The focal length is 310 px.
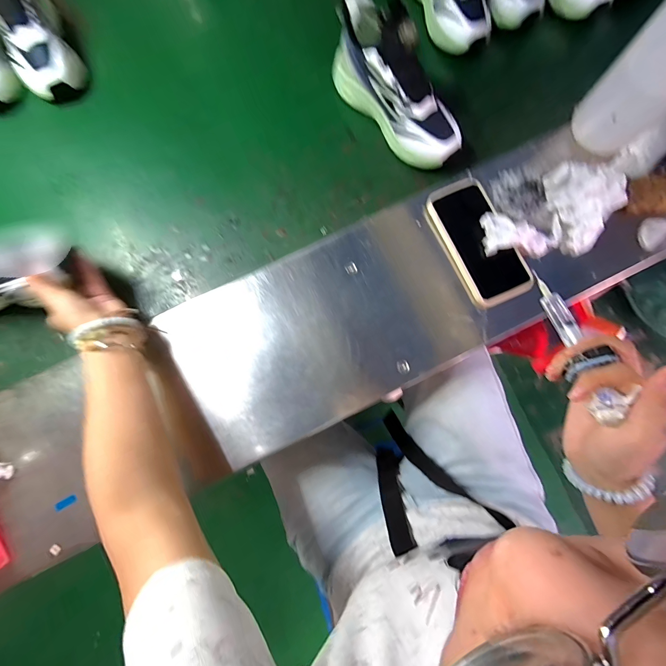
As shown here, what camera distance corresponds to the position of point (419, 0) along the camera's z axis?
1.905ft

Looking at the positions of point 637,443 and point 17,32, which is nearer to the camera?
point 637,443

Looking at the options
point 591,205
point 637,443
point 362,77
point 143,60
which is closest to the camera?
point 637,443

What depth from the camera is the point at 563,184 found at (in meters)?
0.451

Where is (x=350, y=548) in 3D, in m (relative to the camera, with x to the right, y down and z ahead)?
(0.025, 0.306, 0.446)

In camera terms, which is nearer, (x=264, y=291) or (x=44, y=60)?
(x=264, y=291)

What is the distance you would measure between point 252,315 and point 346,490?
1.053ft

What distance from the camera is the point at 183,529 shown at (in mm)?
269

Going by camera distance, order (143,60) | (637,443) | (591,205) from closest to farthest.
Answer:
(637,443) < (591,205) < (143,60)

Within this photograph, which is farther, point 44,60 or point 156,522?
point 44,60

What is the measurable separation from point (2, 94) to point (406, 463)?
0.923 m

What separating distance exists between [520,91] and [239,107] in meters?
0.488

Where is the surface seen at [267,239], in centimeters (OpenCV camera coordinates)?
(-10.1, -14.4, 48.2)

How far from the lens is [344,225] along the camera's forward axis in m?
0.487

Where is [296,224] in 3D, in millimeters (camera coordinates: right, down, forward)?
(-56, -168, 487)

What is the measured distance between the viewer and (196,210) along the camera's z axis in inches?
19.77

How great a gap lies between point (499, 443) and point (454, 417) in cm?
7.0

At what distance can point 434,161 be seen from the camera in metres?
0.472

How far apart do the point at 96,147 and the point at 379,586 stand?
722mm

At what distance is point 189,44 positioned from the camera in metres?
0.568

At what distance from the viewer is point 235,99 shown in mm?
536

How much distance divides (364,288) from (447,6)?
0.515m

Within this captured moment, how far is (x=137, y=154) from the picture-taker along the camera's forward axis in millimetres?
520
